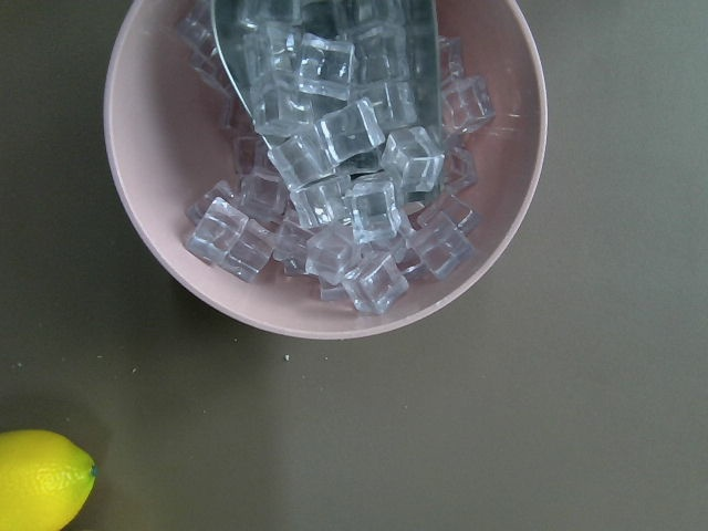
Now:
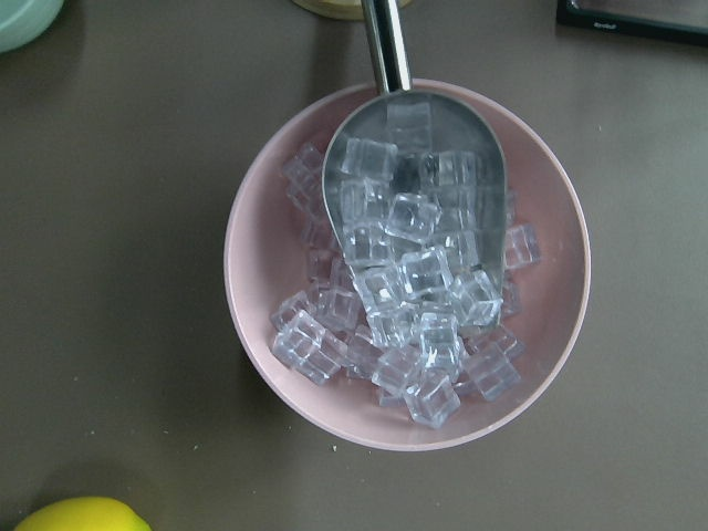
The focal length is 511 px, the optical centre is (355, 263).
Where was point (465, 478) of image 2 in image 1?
[432, 377]
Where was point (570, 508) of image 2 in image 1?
[549, 399]
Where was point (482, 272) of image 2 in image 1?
[421, 129]
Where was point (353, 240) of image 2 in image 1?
[263, 106]
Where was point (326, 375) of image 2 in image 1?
[256, 270]
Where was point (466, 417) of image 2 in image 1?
[415, 299]
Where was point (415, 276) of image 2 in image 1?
[337, 137]
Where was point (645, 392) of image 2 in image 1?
[626, 267]
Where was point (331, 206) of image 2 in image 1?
[232, 65]
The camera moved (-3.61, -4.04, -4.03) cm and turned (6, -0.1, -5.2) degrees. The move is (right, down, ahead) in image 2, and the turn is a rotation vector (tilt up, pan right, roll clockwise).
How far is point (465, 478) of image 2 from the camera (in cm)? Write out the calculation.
In image 1: (432, 377)
Lens distortion: small
Corrected for the turn = (432, 377) rotated by (-6, 0.1, 5.2) degrees = (422, 442)
Disparity in x = 422 − 465 = -43 px
Pixels from centre = 422 − 355 = 67 px
Depth = (focal length × move right − pixels from centre × move ahead) / disparity = (511 × (-3.61) − 67 × (-4.03)) / (-43) = (-1844.71 − (-270.01)) / (-43) = -1574.7 / (-43) = 36.6 cm
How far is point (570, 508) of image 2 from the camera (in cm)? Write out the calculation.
In image 1: (549, 399)
Lens distortion: small
Corrected for the turn = (549, 399) rotated by (-6, 0.1, 5.2) degrees = (541, 476)
Disparity in y = 476 − 508 = -32 px
Pixels from centre = 476 − 263 = 213 px
Depth = (focal length × move down − pixels from centre × move ahead) / disparity = (511 × (-4.04) − 213 × (-4.03)) / (-32) = (-2064.44 − (-858.39)) / (-32) = -1206.05 / (-32) = 37.7 cm
